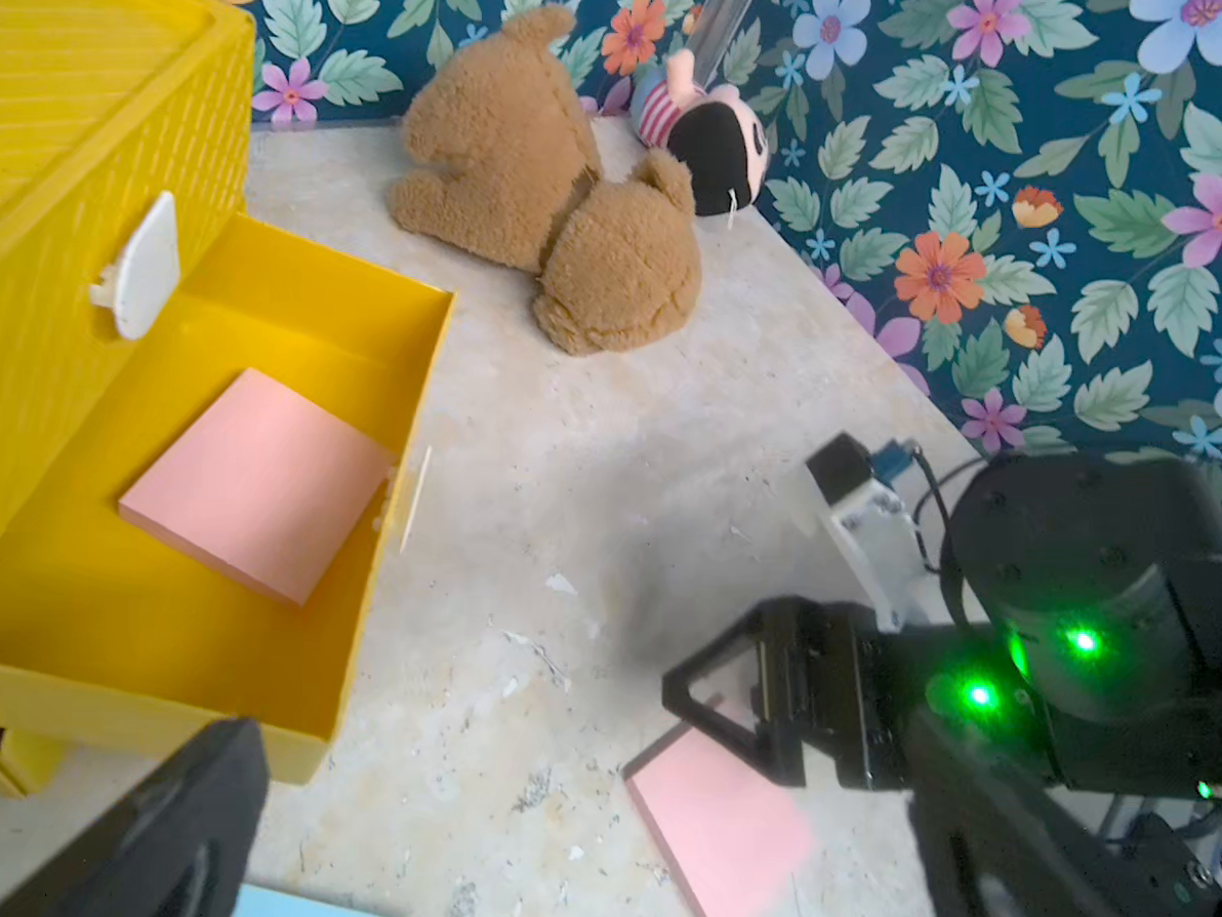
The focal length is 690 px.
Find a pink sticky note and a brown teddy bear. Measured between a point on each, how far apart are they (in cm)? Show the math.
Pink sticky note: at (256, 493), depth ≈ 27.6 cm
Brown teddy bear: at (517, 198), depth ≈ 47.6 cm
Gap in the image plane ≈ 17.5 cm
Depth gap = 47.6 - 27.6 = 20.0 cm
Total distance = √(gap in the image plane² + depth gap²) = √(17.5² + 20.0²) = 26.6 cm
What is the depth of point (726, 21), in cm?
79.8
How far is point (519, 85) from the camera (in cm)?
46.5
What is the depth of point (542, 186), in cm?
47.4
